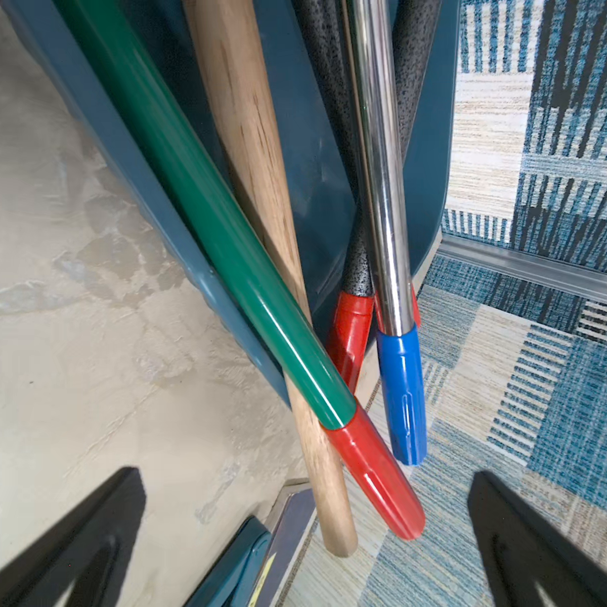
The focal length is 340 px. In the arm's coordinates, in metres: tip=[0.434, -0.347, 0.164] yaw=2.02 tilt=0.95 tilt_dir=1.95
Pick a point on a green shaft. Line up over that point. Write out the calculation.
Green shaft: at (175, 155)
Where the gripper would land: (74, 313)
Error right in the image ≈ 0.028 m
Error up in the image ≈ 0.072 m
Image right, in the arm's axes = (cos(yaw), sin(yaw)) = (cos(2.02), sin(2.02)) = (-0.434, 0.901)
Image up, in the arm's axes = (-sin(yaw), cos(yaw)) = (-0.901, -0.434)
Move = error right · image right + error up · image up = 0.028 · (-0.434, 0.901) + 0.072 · (-0.901, -0.434) = (-0.077, -0.006) m
Goal = tip + move = (0.434, -0.347) + (-0.077, -0.006) = (0.357, -0.353) m
Length of the move = √((-0.077)² + (-0.006)²) = 0.077 m
Lined up to begin with (within 0.02 m)? 0.077 ≥ 0.02, so no
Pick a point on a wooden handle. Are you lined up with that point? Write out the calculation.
Wooden handle: at (222, 24)
Where the gripper would land: (74, 313)
Error right in the image ≈ 0.070 m
Error up in the image ≈ 0.111 m
Image right, in the arm's axes = (cos(yaw), sin(yaw)) = (cos(2.02), sin(2.02)) = (-0.434, 0.901)
Image up, in the arm's axes = (-sin(yaw), cos(yaw)) = (-0.901, -0.434)
Move = error right · image right + error up · image up = 0.070 · (-0.434, 0.901) + 0.111 · (-0.901, -0.434) = (-0.130, 0.015) m
Goal = tip + move = (0.434, -0.347) + (-0.130, 0.015) = (0.304, -0.332) m
Length of the move = √((-0.130)² + 0.015²) = 0.131 m
Lined up (within 0.02 m)? 0.131 ≥ 0.02, so no
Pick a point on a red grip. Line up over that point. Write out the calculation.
Red grip: at (367, 458)
Where the gripper would land: (74, 313)
Error right in the image ≈ 0.071 m
Error up in the image ≈ -0.079 m
Image right, in the arm's axes = (cos(yaw), sin(yaw)) = (cos(2.02), sin(2.02)) = (-0.434, 0.901)
Image up, in the arm's axes = (-sin(yaw), cos(yaw)) = (-0.901, -0.434)
Move = error right · image right + error up · image up = 0.071 · (-0.434, 0.901) + (-0.079) · (-0.901, -0.434) = (0.040, 0.098) m
Goal = tip + move = (0.434, -0.347) + (0.040, 0.098) = (0.474, -0.249) m
Length of the move = √(0.040² + 0.098²) = 0.106 m
Lined up to begin with (within 0.02 m)? 0.106 ≥ 0.02, so no
